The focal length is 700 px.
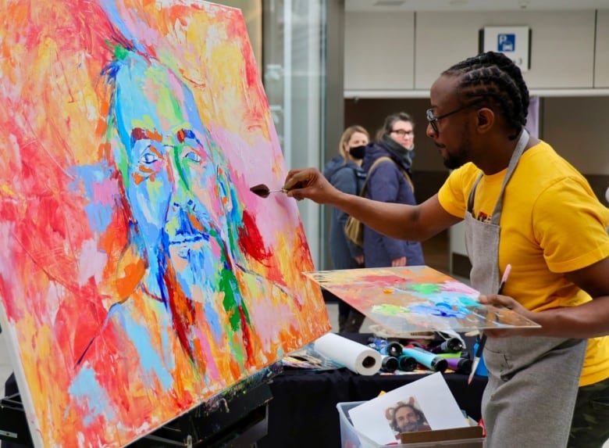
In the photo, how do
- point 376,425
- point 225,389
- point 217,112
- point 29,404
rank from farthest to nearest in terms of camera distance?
point 376,425 → point 217,112 → point 225,389 → point 29,404

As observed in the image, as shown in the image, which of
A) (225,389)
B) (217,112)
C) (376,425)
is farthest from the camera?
(376,425)

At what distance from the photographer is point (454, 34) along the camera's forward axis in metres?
8.01

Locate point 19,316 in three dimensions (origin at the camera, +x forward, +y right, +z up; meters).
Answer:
(1.02, -0.42, -0.14)

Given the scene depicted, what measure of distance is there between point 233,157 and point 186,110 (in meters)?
0.19

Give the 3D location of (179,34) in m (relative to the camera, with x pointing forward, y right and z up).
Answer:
(1.57, -0.28, 0.43)

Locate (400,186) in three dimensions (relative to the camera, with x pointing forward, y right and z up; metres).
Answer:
(4.06, 0.56, 0.22)

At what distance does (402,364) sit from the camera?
96.9 inches

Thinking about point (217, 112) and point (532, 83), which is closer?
point (217, 112)

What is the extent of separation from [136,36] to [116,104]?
7.5 inches

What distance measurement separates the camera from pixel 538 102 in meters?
8.62

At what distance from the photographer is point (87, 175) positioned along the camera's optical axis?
4.00 ft

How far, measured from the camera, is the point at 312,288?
6.00ft

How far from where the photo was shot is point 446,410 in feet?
6.70

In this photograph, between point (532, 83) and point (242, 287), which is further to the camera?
point (532, 83)

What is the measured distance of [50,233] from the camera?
3.63 feet

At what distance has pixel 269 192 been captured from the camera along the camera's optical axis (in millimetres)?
1775

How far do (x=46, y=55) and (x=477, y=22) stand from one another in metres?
7.52

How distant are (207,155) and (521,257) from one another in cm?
73

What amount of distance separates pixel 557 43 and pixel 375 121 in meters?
5.01

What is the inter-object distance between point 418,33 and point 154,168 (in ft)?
23.2

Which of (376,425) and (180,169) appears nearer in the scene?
(180,169)

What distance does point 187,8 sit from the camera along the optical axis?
162cm
